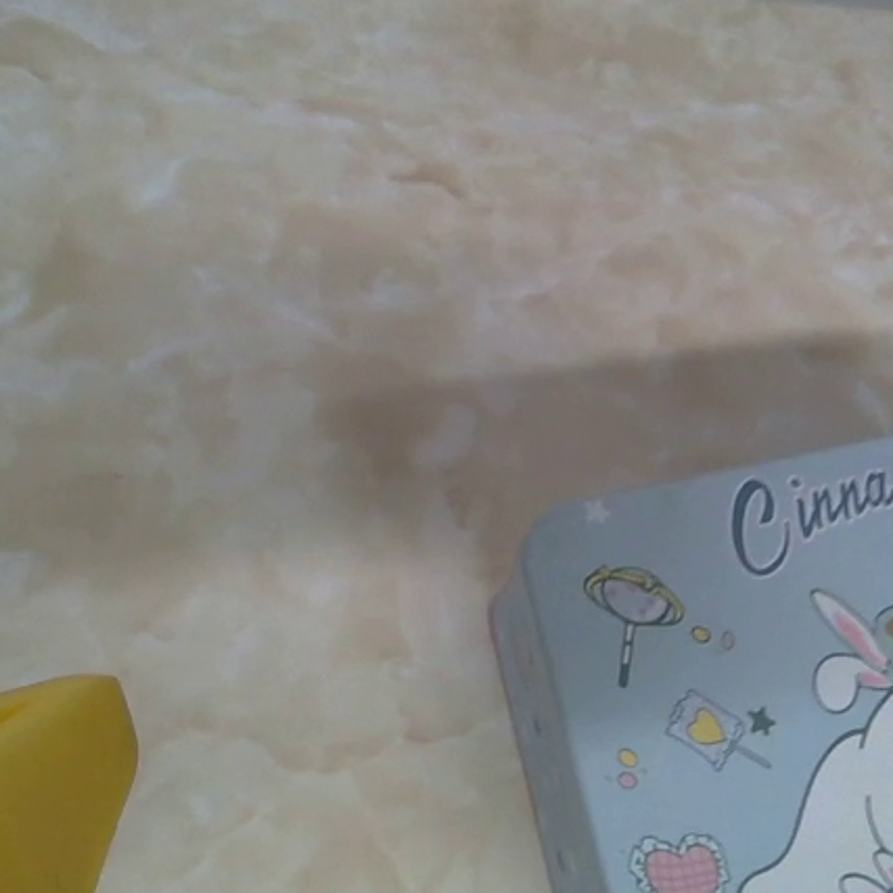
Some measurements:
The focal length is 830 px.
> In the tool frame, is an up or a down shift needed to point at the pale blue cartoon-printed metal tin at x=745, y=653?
Down.
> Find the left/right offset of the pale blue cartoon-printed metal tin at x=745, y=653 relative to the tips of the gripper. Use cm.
Right by 4.4 cm.
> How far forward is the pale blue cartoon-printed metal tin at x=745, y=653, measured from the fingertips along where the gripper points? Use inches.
2.8 in.
